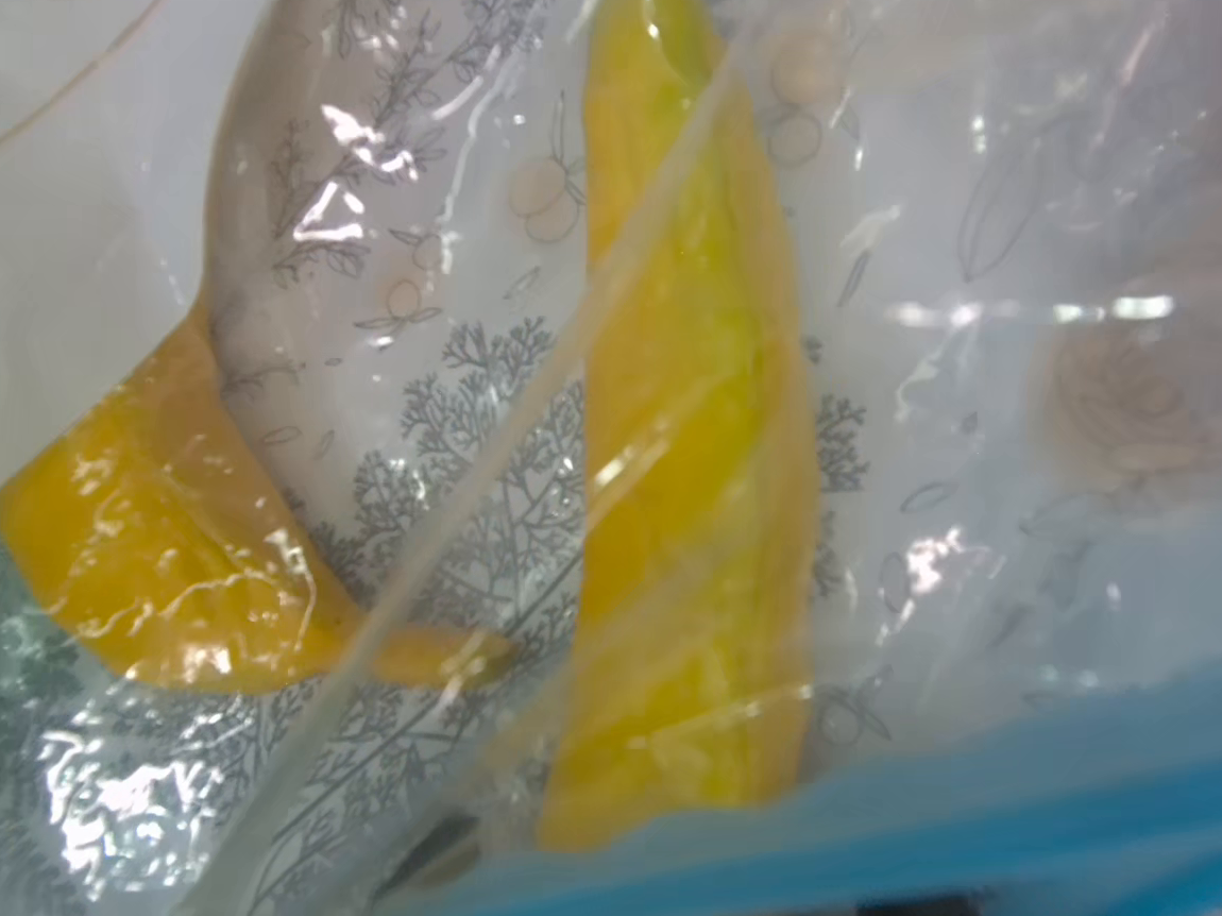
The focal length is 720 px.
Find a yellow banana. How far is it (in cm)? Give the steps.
Pixel: (159, 547)
Edges: (94, 408), (242, 692)
Size in the image = √((242 - 94)² + (692 - 408)²) = 320 px
Actual size ≈ 5.4 cm
Depth = focal length · actual size / size in the image = 720 · 5.4 / 320 = 12.2 cm
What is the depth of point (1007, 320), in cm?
10.2
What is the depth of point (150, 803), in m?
0.131
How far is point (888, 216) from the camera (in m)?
0.108
